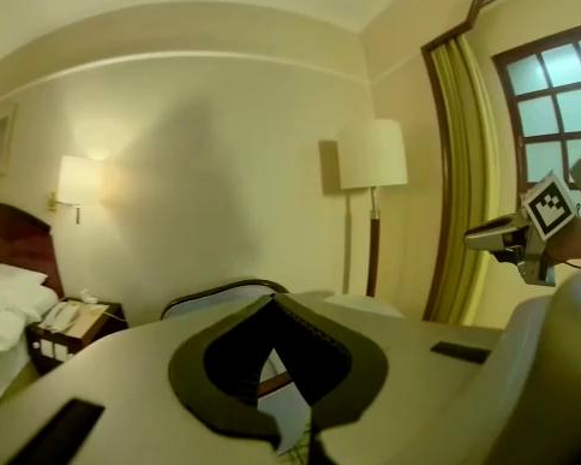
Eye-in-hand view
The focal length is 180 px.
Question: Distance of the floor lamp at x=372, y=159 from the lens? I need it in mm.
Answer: about 913 mm

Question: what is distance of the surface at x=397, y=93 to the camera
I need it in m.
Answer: about 1.051 m

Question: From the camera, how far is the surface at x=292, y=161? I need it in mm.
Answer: about 1130 mm

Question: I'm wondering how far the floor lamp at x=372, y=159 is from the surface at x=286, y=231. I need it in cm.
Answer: about 68.2 cm

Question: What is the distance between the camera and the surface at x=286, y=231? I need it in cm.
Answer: about 119.0 cm

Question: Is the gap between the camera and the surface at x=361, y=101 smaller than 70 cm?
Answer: no

